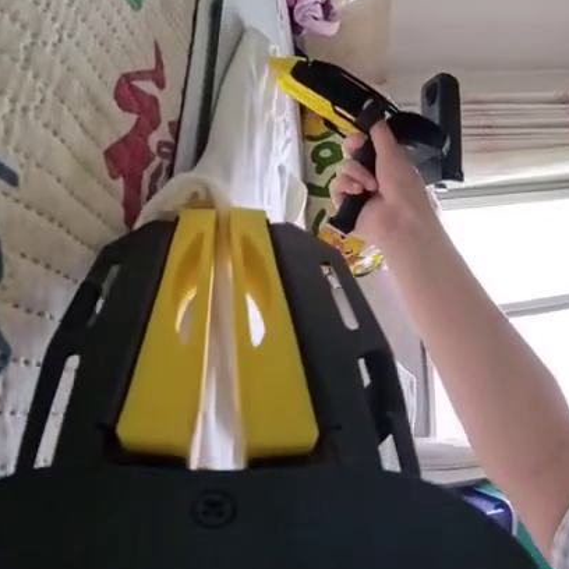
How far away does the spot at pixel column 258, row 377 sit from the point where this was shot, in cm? 7.7 centimeters
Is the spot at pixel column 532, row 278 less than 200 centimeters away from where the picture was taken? no
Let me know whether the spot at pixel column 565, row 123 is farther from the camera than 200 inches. no
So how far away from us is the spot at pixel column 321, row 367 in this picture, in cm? 7.9 centimeters
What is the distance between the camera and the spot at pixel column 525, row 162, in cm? 223.0 centimeters
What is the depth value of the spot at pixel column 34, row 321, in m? 0.100 meters
